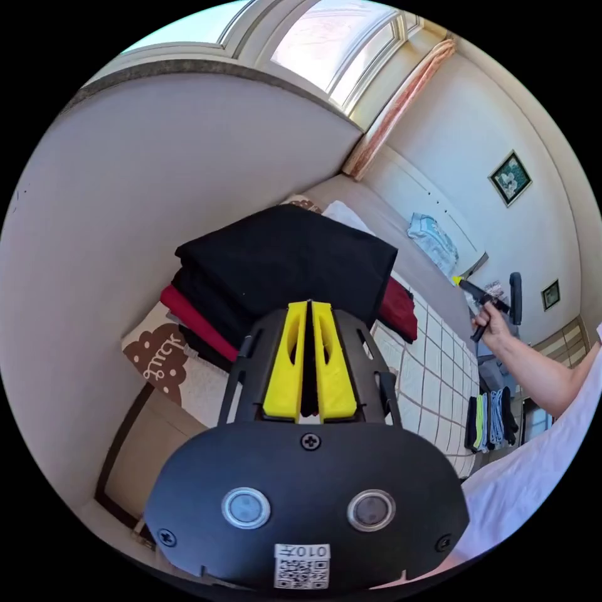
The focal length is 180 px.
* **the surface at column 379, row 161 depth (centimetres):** 193.2
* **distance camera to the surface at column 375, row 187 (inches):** 87.6
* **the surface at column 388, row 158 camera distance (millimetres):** 1858
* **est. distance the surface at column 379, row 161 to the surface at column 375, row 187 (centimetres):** 42.2
